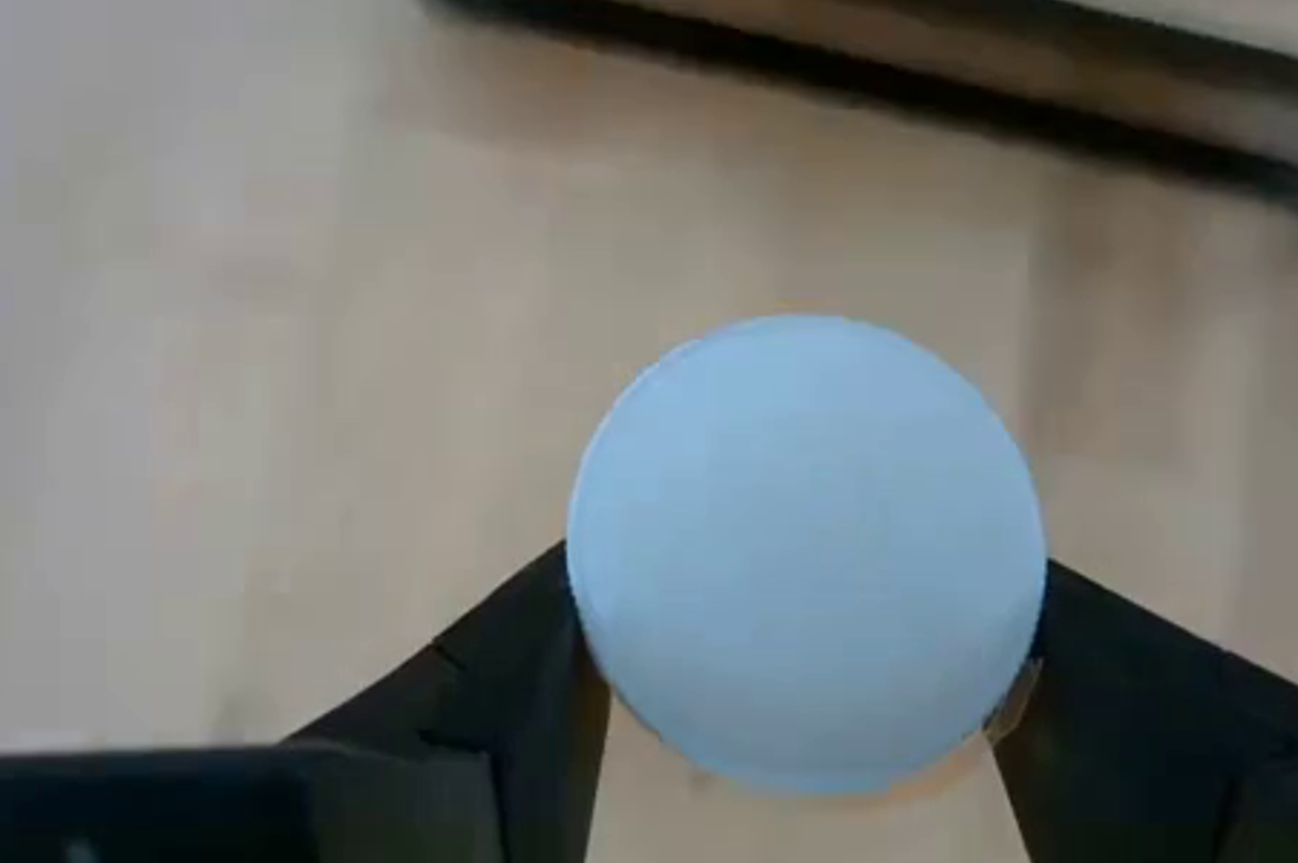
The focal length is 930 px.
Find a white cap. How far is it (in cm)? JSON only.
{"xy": [804, 536], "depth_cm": 8.8}
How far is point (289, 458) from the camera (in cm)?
17.8
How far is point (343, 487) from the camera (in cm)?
17.8
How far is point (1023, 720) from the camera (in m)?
0.094
